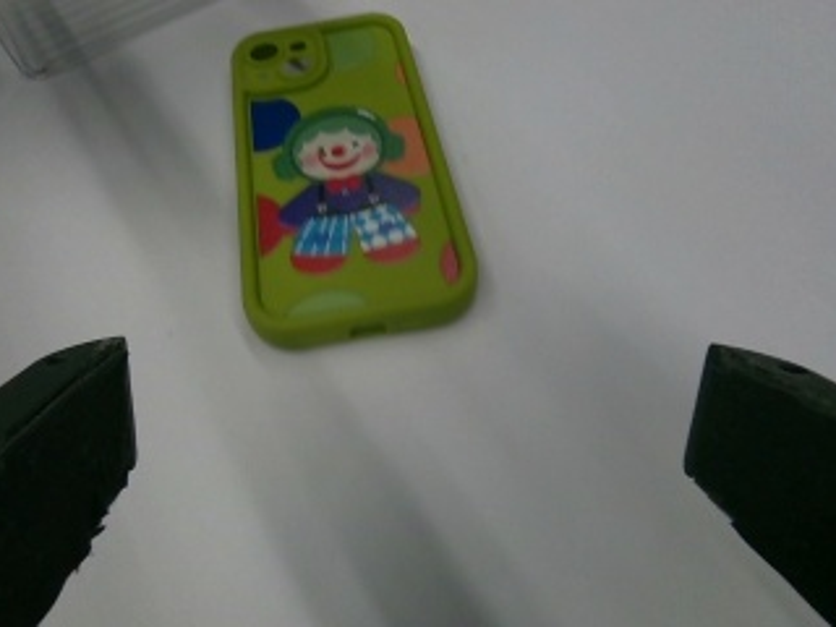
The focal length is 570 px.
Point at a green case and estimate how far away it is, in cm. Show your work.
Location: (359, 257)
Edges: (238, 196), (444, 163)
Span in pixels = sqrt((444 - 238)^2 + (196 - 163)^2) = 209 px
True span ≈ 7.4 cm
Distance = focal length * true span / span in pixels = 570 * 7.4 / 209 = 20.2 cm
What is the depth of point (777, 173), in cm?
19.8
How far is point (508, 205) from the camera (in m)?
0.203
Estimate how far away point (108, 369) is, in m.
0.080
